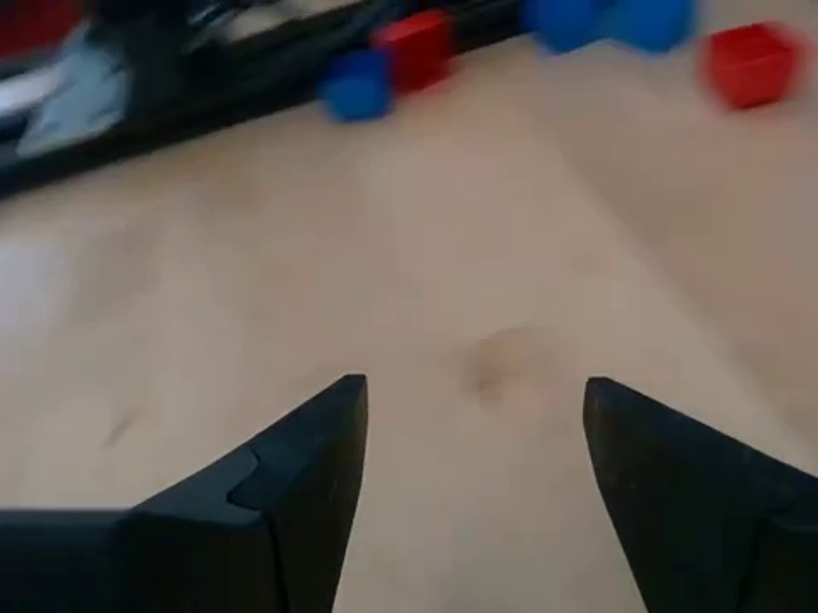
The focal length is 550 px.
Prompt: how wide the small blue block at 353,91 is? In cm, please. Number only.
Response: 3.7

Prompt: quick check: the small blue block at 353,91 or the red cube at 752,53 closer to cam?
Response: red cube

